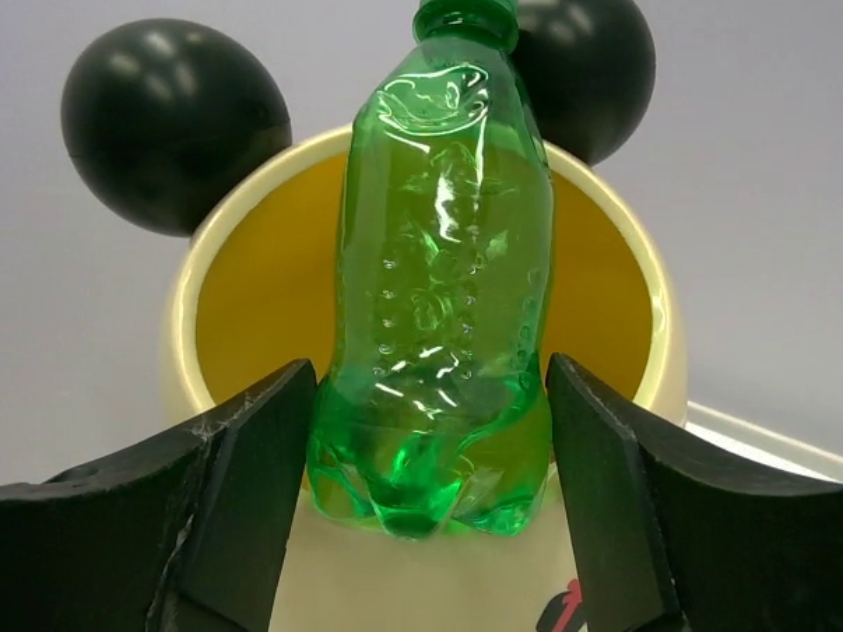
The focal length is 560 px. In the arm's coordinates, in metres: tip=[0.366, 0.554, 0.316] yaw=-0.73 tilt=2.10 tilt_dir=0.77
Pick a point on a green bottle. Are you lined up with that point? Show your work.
Green bottle: pixel (441, 227)
Spot straight below the gripper: (430, 372)
Gap right in the picture ≈ 0.009 m
Gap up in the picture ≈ -0.008 m (as if seen from straight overhead; perspective puts the point's pixel above the landing spot)
Picture right, in the arm's axes = (cos(yaw), sin(yaw)) = (cos(-0.73), sin(-0.73)) = (0.745, -0.667)
Picture up, in the arm's axes = (-sin(yaw), cos(yaw)) = (0.667, 0.745)
Move = gap right × picture right + gap up × picture up = 0.009 × (0.745, -0.667) + (-0.008) × (0.667, 0.745) = (0.001, -0.012) m
Goal = tip + move = (0.366, 0.554) + (0.001, -0.012) = (0.367, 0.542) m
Distance to move = √(0.001² + (-0.012)²) = 0.012 m
Lined up (within 0.02 m)? 0.012 < 0.02, so yes
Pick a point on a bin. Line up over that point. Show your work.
Bin: pixel (179, 346)
Spot straight below the gripper: (430, 372)
Gap right in the picture ≈ -0.069 m
Gap up in the picture ≈ 0.005 m
Picture right, in the arm's axes = (cos(yaw), sin(yaw)) = (cos(-0.73), sin(-0.73)) = (0.745, -0.667)
Picture up, in the arm's axes = (-sin(yaw), cos(yaw)) = (0.667, 0.745)
Move = gap right × picture right + gap up × picture up = -0.069 × (0.745, -0.667) + 0.005 × (0.667, 0.745) = (-0.048, 0.050) m
Goal = tip + move = (0.366, 0.554) + (-0.048, 0.050) = (0.318, 0.604) m
Distance to move = √((-0.048)² + 0.050²) = 0.069 m
Lined up already (within 0.02 m)? 0.069 ≥ 0.02, so no
